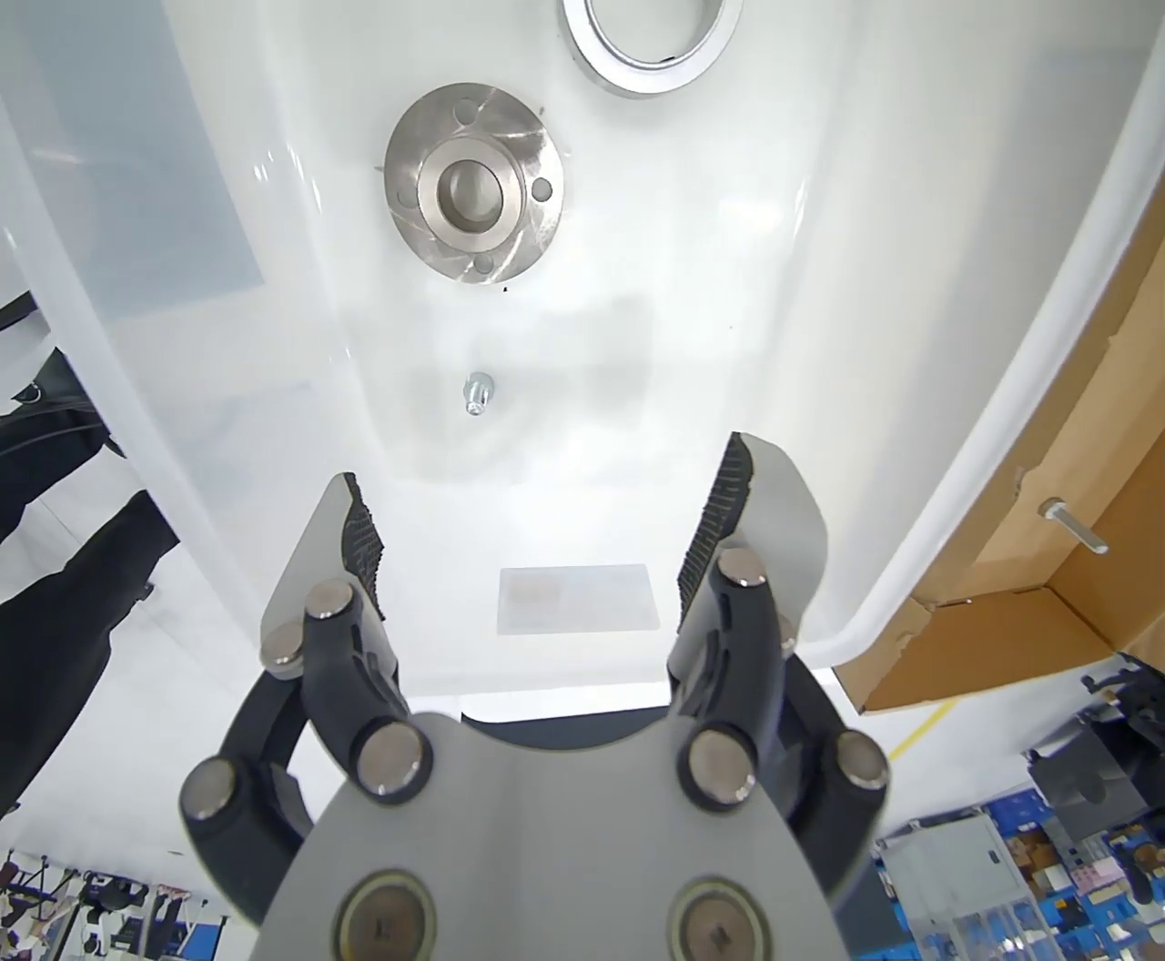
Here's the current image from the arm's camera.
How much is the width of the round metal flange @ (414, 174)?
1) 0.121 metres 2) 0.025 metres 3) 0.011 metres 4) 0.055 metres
4) 0.055 metres

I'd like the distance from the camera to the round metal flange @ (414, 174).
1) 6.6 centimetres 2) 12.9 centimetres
2) 12.9 centimetres

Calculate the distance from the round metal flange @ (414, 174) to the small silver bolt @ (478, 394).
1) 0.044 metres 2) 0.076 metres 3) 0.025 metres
2) 0.076 metres

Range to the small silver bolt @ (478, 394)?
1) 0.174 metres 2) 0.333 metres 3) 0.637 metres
1) 0.174 metres

